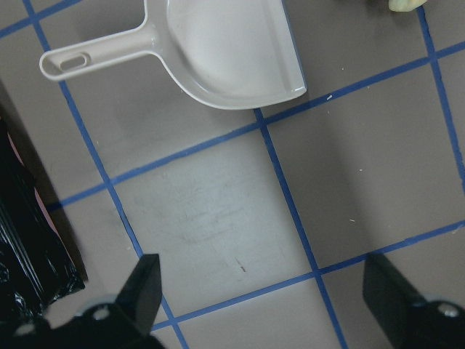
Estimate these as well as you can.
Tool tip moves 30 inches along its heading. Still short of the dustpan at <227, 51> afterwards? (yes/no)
no
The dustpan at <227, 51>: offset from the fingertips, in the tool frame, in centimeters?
left by 3.4, then up by 13.7, then forward by 32.3
